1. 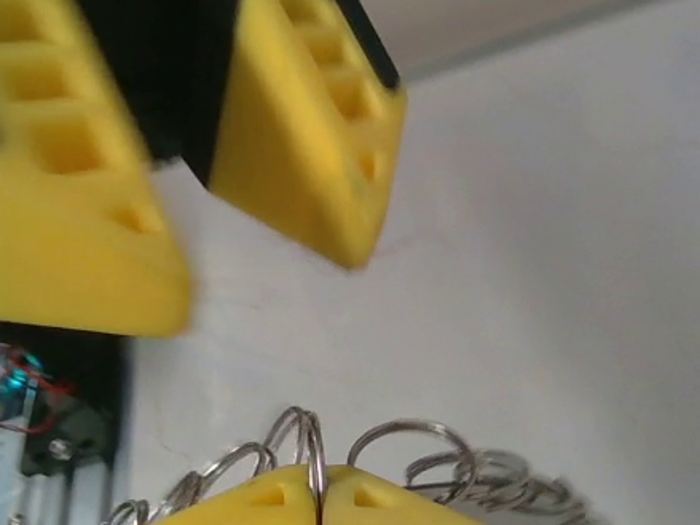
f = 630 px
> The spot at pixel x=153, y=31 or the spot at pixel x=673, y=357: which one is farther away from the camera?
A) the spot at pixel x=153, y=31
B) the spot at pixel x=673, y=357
B
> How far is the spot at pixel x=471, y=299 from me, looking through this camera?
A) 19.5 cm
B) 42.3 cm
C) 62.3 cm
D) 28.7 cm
B
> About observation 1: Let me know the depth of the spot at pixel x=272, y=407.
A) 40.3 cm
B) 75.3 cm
A
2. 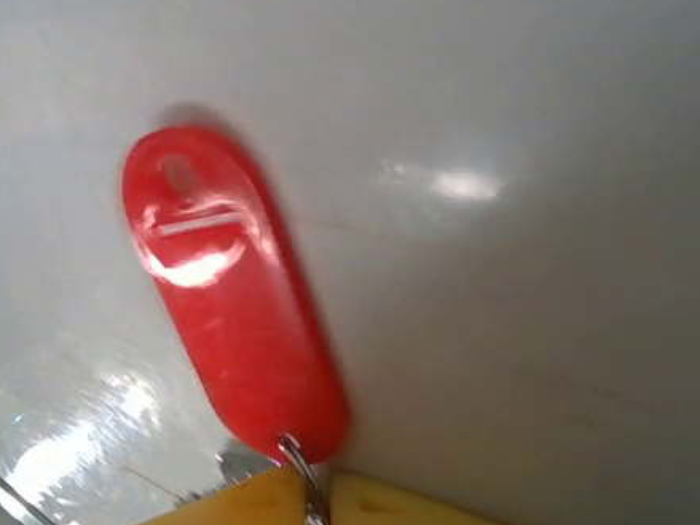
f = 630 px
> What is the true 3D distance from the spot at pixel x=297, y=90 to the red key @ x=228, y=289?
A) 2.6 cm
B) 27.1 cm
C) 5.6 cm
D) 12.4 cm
A
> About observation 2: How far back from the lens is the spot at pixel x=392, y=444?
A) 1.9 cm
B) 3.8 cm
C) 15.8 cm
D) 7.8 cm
D
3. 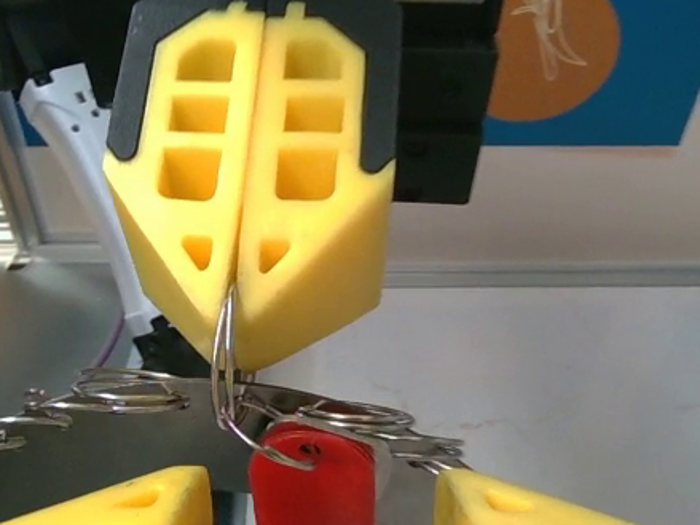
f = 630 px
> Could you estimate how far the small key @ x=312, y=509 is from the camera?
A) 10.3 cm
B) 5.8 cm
A
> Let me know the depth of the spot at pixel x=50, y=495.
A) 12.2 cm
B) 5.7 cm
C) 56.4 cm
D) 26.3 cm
A
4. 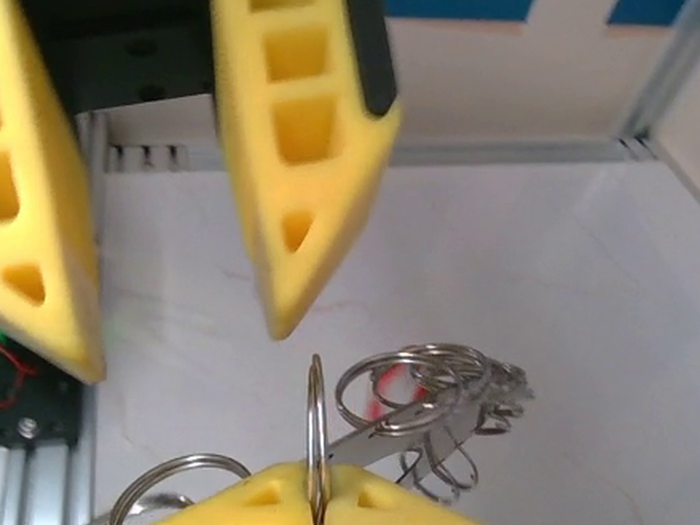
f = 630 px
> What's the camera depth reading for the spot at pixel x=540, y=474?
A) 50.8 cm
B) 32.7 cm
A
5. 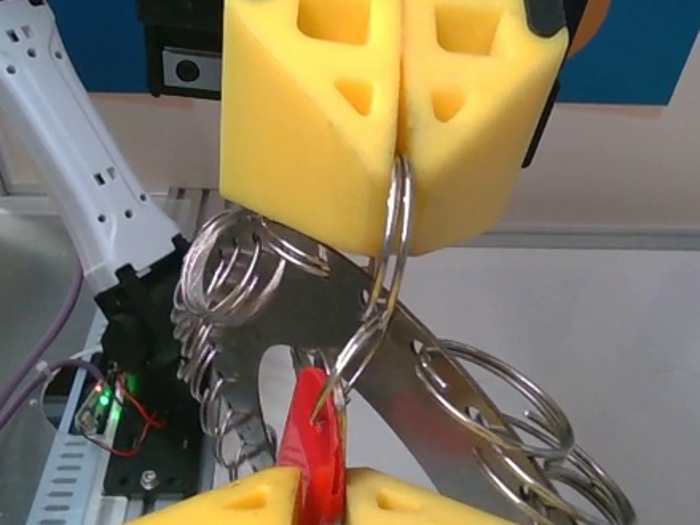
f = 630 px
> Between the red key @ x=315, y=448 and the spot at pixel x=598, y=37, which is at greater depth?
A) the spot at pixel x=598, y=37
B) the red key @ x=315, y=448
A
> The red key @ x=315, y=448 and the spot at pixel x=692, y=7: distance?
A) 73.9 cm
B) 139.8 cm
A
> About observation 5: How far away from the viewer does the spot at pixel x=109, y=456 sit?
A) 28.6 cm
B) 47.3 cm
B
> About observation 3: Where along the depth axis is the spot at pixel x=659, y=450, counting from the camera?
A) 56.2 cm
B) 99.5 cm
A
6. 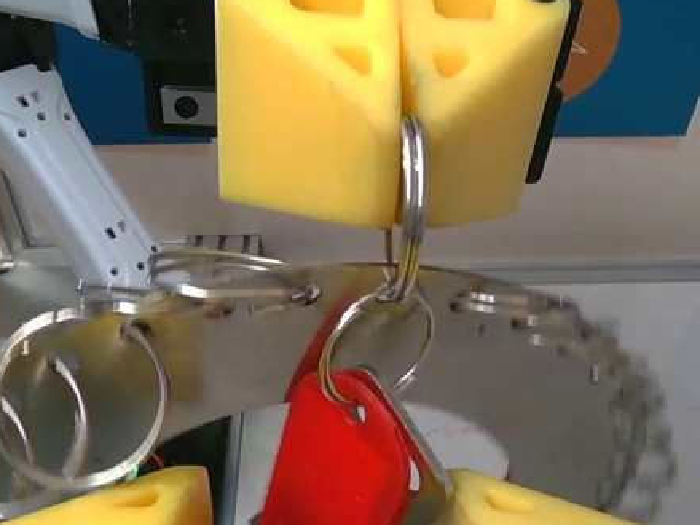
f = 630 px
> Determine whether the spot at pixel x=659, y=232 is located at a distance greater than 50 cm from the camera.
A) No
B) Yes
B
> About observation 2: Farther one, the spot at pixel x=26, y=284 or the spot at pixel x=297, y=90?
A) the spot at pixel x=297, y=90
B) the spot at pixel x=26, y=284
B
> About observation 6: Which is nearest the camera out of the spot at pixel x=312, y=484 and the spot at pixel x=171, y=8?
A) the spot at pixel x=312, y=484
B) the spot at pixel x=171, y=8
A
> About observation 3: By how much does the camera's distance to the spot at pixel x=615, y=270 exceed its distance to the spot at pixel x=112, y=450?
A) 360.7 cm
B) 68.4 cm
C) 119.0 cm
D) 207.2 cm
B
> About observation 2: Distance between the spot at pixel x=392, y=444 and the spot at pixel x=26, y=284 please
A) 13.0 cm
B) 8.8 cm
B
